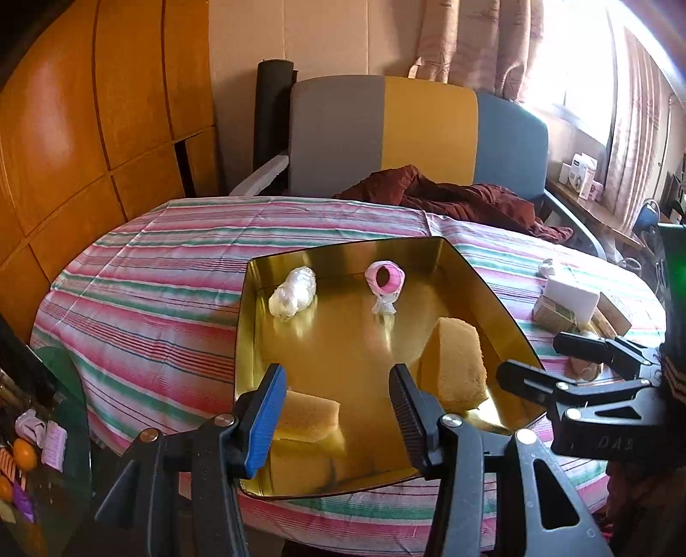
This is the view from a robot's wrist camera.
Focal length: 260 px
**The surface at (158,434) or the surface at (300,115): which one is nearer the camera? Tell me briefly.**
The surface at (158,434) is in front.

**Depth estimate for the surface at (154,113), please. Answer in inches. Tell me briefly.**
That's 25.9 in.

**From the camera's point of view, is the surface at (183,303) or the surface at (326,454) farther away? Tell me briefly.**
The surface at (183,303) is more distant.

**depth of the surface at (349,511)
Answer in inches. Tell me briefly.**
It's 6.5 in away.

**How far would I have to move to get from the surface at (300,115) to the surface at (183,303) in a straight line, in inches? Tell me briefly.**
Estimated: 36.4 in.

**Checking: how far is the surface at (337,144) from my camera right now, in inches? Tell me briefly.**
I'd estimate 36.0 in.

